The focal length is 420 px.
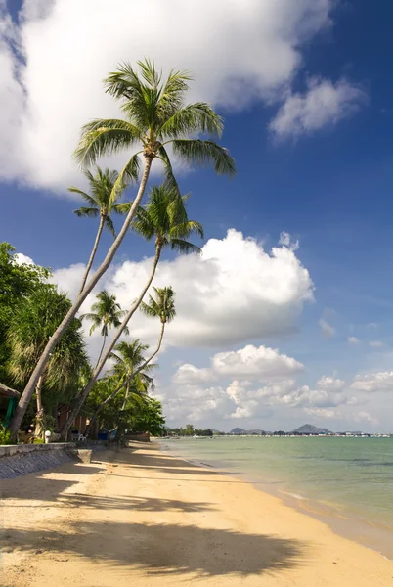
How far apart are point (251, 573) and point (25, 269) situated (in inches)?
902

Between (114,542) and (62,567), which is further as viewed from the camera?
(114,542)

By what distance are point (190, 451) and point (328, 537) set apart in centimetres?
5071

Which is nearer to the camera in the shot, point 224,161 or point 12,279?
point 224,161

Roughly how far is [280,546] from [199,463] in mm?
25244

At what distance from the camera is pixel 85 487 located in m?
11.2

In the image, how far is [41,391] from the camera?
1984cm

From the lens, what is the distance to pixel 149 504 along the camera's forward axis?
33.8 ft

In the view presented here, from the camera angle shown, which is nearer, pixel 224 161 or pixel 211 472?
pixel 224 161

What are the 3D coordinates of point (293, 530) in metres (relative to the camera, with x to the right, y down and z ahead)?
(2.12, 5.16, 9.04)

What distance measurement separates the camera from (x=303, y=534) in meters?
8.73

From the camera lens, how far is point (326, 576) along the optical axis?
6.04 metres

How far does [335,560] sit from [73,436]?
2649 cm

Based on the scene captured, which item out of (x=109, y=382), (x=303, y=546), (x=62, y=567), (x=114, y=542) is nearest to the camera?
(x=62, y=567)

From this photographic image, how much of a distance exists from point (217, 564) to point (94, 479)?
8551mm

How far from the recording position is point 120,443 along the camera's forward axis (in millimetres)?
40219

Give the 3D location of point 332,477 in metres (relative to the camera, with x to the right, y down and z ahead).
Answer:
(7.69, 10.39, 23.42)

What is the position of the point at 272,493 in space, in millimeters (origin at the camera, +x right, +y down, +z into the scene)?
(2862, 7553, 15695)

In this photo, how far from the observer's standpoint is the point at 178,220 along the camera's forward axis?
18.8 meters

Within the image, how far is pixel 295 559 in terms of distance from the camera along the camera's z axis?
22.3ft

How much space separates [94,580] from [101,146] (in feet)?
43.4

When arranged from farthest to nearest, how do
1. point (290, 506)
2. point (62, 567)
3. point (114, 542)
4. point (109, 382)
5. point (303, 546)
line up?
point (109, 382)
point (290, 506)
point (303, 546)
point (114, 542)
point (62, 567)

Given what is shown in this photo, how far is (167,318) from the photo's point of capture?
106 ft
